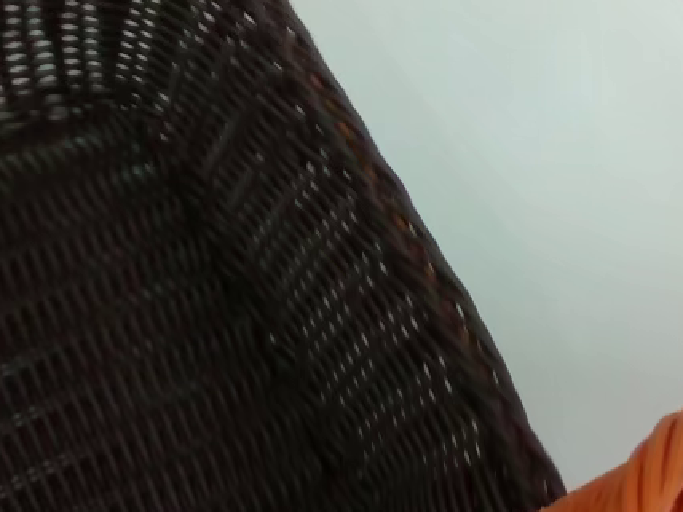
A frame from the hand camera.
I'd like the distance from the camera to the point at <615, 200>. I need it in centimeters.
47.8 centimeters
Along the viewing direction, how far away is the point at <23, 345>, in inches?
14.6 inches
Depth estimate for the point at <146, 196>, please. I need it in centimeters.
41.5 centimeters
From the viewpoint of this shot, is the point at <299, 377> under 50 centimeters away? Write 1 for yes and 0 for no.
1
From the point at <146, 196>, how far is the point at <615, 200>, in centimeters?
22.7 centimeters
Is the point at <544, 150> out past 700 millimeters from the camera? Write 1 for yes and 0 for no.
0
